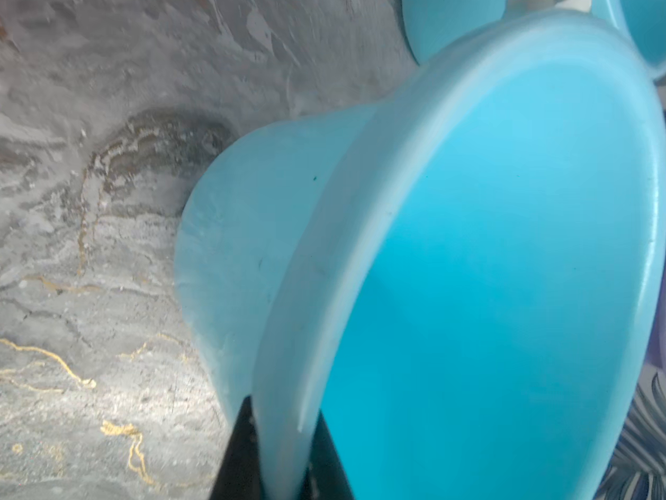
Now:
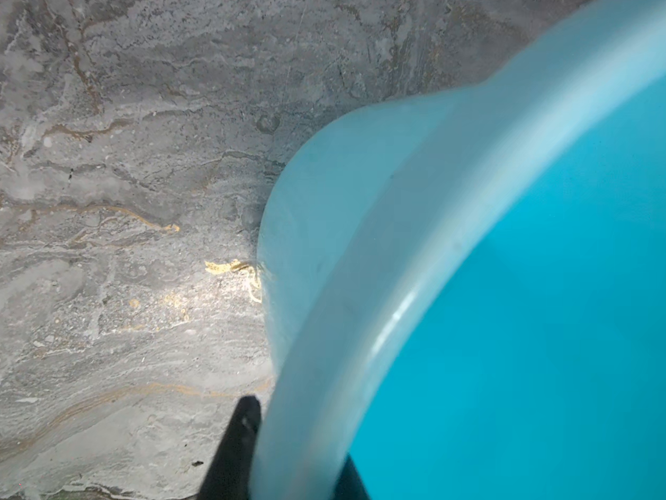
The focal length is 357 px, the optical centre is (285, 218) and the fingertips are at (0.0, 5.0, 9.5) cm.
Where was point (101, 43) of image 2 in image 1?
[108, 229]
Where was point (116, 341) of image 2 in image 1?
out of view
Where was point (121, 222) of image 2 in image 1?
[48, 367]
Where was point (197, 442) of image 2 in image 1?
out of view
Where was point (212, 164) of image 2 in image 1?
[146, 338]
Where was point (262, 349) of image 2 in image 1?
out of view
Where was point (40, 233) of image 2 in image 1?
out of view
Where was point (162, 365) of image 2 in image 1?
out of view
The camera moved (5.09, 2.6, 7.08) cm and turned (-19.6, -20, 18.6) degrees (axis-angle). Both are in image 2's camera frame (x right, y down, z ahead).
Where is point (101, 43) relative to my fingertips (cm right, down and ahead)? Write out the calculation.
Same point in image 1: (108, 229)
Lens distortion: small
Corrected for the turn = (108, 229) rotated by (19.6, 20, -18.6) degrees = (234, 143)
Shift in x = 234 - 101 = 133 px
Pixels from centre = 234 - 285 = -51 px
Depth = (focal length × move right - pixels from centre × move ahead) / shift = (357 × 5.09 - (-51) × 7.08) / 133 = (1817.13 - (-361.08)) / 133 = 2178.21 / 133 = 16.4 cm
Right of the camera ≈ -8.4 cm
Down from the camera ≈ -7.5 cm
Offset = (right, down, depth) - fingertips = (-8.4, -7.5, 16.4) - (0.0, 5.0, 9.5) = (-8.4, -12.5, 6.9) cm
Would the fingertips close on that exact spot? no
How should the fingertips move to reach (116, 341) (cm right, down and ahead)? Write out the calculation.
Same point in image 1: out of view, so can't triangulate
Depth ≈ 21.2 cm
Right of the camera ≈ -10.0 cm
Down from the camera ≈ 6.9 cm
Offset = (right, down, depth) - fingertips = (-10.0, 6.9, 21.2) - (0.0, 5.0, 9.5) = (-10.0, 1.9, 11.7) cm
Would the fingertips close on that exact spot? no
